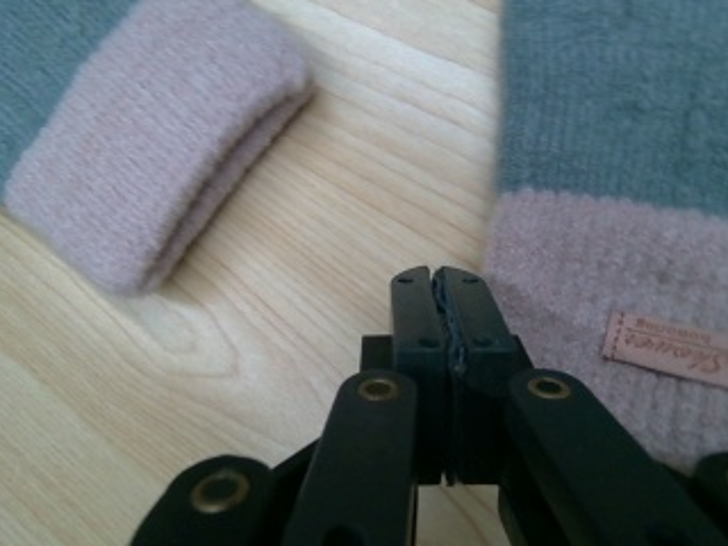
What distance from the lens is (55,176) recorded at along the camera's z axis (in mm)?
130

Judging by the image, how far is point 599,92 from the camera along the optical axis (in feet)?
0.379

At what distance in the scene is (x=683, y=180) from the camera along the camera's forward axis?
110 millimetres

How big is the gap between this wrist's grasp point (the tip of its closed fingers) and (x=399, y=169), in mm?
40

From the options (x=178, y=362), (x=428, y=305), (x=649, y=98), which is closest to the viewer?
(x=428, y=305)

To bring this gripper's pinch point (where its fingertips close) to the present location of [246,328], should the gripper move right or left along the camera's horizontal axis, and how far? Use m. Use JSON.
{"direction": "left", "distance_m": 0.046}

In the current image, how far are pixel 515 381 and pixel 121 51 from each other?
0.128m

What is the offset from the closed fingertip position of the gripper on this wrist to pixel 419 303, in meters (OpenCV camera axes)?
(-0.005, -0.003, -0.024)

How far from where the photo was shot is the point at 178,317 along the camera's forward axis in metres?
0.135

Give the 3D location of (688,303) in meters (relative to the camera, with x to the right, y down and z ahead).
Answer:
(0.061, 0.006, 0.090)

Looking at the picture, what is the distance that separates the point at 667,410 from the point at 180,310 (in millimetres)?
116

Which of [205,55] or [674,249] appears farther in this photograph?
[205,55]

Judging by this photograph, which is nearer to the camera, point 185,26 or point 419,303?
point 419,303

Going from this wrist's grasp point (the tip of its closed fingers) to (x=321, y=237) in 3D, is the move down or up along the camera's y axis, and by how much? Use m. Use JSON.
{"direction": "up", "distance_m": 0.018}

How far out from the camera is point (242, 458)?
2.40 inches

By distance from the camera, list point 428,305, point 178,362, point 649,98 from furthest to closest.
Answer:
point 178,362 > point 649,98 > point 428,305

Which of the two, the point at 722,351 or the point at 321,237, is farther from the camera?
the point at 321,237

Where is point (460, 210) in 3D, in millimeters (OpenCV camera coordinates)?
(25, -16, 123)

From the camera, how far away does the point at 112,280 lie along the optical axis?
0.403 ft

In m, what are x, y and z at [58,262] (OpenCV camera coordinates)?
(-0.087, -0.003, 0.146)

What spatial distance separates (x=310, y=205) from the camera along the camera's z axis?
0.131 meters

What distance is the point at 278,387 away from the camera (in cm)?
12.7

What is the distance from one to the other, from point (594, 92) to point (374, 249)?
2.59 inches

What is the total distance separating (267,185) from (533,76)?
0.244ft

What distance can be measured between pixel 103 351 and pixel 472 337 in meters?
0.109

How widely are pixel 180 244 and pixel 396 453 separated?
92 millimetres

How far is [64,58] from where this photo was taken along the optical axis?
138 millimetres
